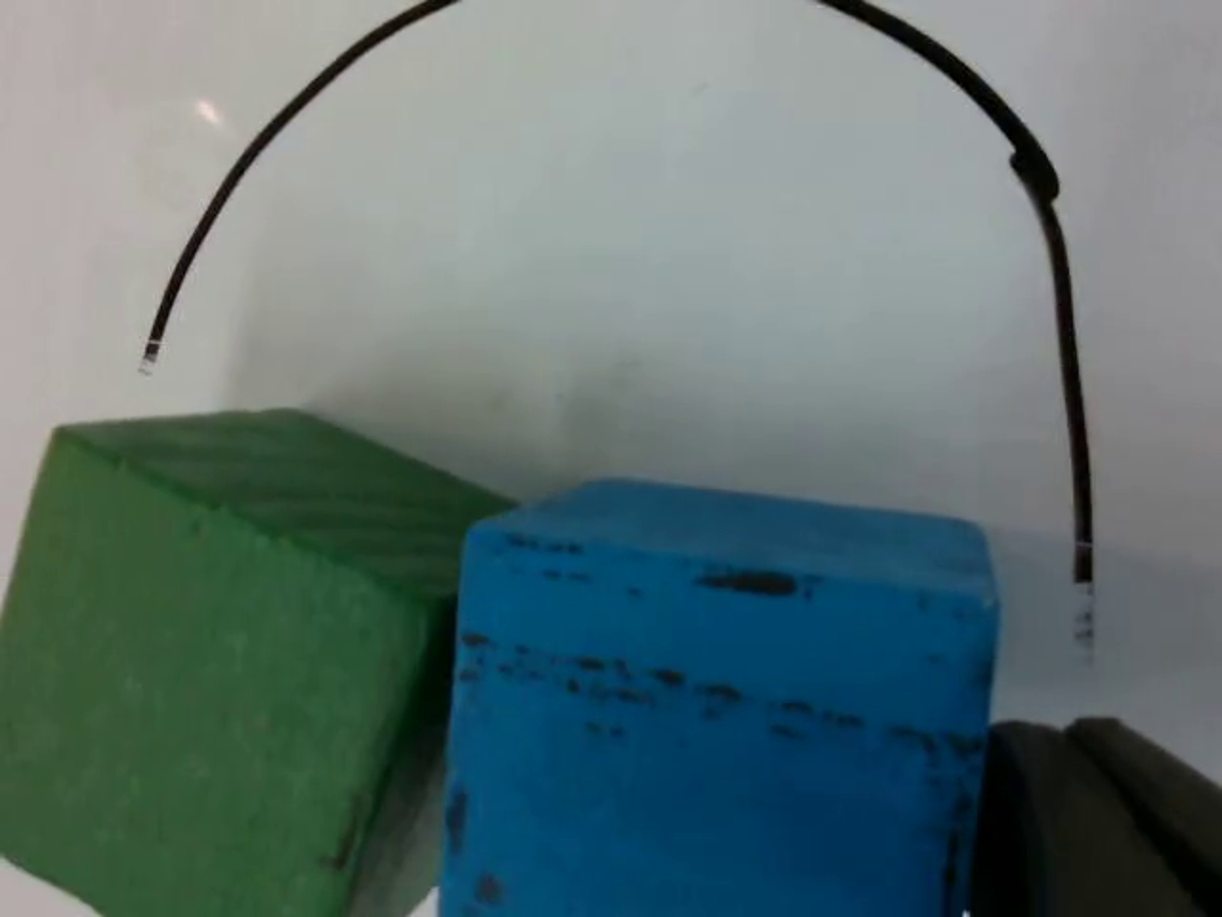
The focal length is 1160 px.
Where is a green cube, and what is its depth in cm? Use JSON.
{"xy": [226, 625], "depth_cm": 12.2}
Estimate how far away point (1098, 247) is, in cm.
14.2
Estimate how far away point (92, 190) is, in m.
0.181
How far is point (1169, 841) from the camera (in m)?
0.095
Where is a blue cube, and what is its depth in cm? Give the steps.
Position in the image: (722, 692)
Edge pixels: (455, 693), (986, 727)
Size in the image = √((986 - 455)² + (727 - 693)²) = 532 px
Physical size ≈ 4.9 cm
Distance from the camera = focal length · physical size / size in the image = 1160 · 4.9 / 532 = 10.7 cm
